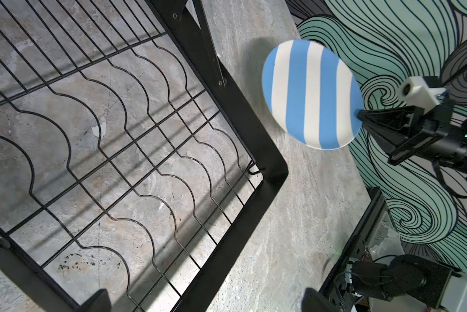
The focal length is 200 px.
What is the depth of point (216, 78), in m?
0.272
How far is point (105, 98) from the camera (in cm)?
23.0
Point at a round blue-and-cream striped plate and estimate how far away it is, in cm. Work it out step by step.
Pixel: (311, 88)
Opposite edges: (270, 52), (354, 137)
Apparent span = sqrt((354 - 270)**2 + (137 - 52)**2) = 120 px
Real span ~ 20.6 cm
Depth = focal length * real span / apparent span = 200 * 20.6 / 120 = 34.3 cm
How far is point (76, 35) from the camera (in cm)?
22.6
